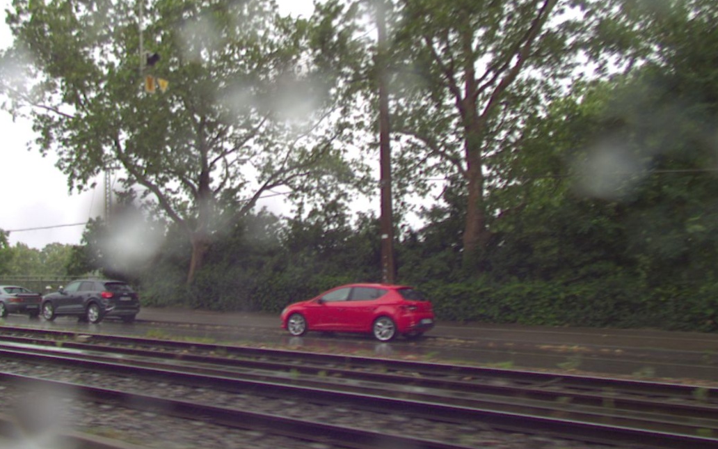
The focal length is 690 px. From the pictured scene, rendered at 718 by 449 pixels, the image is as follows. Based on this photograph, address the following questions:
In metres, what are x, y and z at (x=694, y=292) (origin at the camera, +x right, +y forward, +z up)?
(8.63, 19.90, -1.75)

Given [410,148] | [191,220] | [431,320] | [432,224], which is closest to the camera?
[431,320]

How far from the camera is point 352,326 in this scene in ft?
58.7

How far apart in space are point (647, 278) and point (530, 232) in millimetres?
3230

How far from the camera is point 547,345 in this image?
17.6 metres

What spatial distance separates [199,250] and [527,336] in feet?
52.9

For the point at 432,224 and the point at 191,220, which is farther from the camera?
the point at 191,220

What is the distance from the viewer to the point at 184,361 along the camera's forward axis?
34.0 feet

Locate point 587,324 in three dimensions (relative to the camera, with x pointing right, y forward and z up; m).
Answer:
(6.37, 21.04, -2.77)

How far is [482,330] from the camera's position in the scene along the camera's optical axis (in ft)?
67.0

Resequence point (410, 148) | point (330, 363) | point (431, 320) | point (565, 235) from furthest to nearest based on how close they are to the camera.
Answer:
1. point (410, 148)
2. point (565, 235)
3. point (431, 320)
4. point (330, 363)

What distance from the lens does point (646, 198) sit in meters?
22.4

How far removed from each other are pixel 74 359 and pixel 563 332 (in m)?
15.2

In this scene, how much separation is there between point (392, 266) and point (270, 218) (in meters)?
6.44

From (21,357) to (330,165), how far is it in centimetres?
2343

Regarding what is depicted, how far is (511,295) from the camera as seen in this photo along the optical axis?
22098 millimetres

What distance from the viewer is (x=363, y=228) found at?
94.7ft

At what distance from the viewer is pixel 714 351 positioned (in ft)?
52.6

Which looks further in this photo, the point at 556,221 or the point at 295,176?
the point at 295,176

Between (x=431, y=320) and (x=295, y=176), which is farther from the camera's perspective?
(x=295, y=176)

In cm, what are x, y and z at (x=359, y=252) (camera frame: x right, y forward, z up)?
(-4, 2908, -112)

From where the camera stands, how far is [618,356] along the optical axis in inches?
807

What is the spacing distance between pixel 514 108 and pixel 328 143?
825cm
